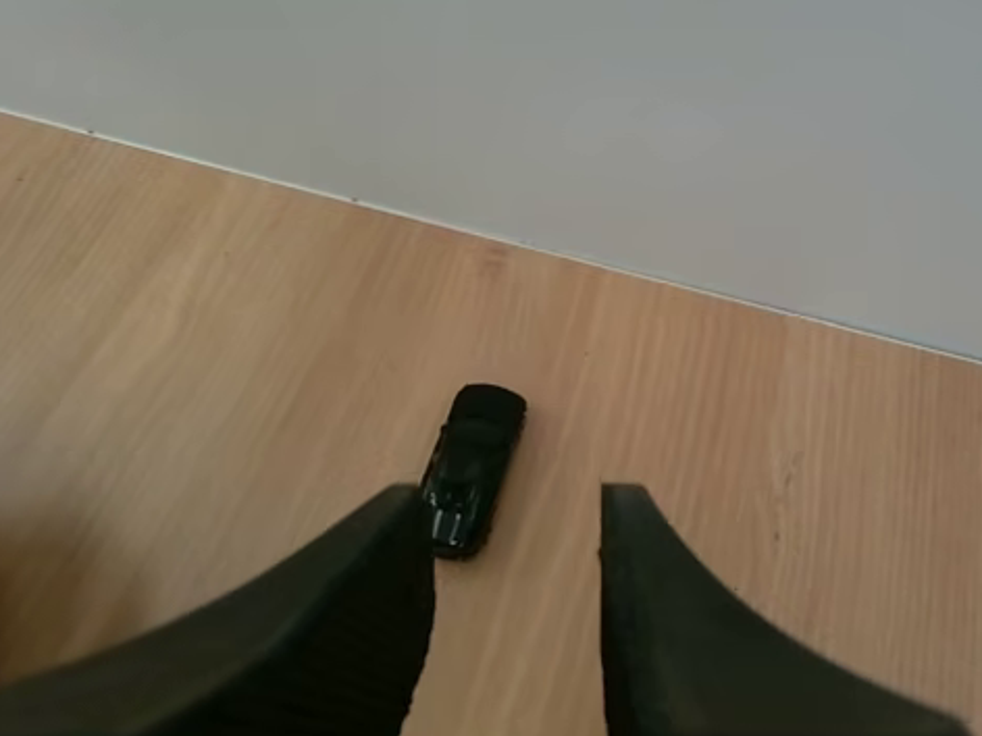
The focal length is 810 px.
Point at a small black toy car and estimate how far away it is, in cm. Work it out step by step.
Position in the image: (479, 437)
Edges: (431, 458), (502, 482)
Span in the image = sqrt((502 - 431)^2 + (482 - 458)^2) = 75 px
Actual span: about 2.7 cm
Depth = focal length * actual span / span in the image = 810 * 2.7 / 75 = 29.2 cm
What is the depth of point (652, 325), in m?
0.341
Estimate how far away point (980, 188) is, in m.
0.262
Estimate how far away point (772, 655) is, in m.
0.067
